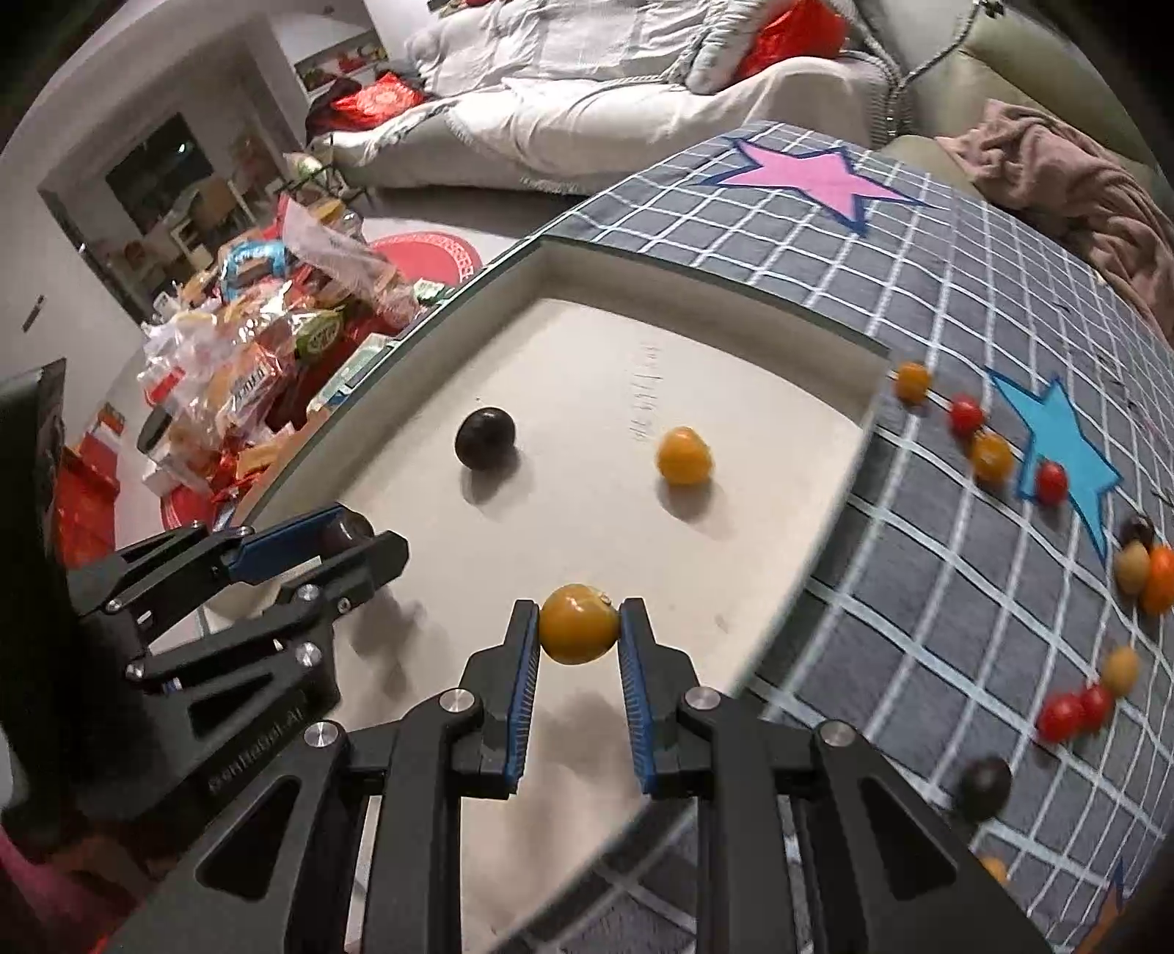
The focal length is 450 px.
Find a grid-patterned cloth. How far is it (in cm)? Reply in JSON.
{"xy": [954, 588], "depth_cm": 13.3}
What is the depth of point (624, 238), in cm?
28.0
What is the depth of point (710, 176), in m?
0.314
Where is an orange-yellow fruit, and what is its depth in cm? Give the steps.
Pixel: (578, 624)
Edge pixels: (577, 664), (581, 584)
Size in the image = sqrt((581 - 577)^2 + (664 - 584)^2) = 80 px
Actual size ≈ 2.1 cm
Distance from the camera = focal length * actual size / size in the image = 450 * 2.1 / 80 = 11.8 cm
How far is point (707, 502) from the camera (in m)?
0.172
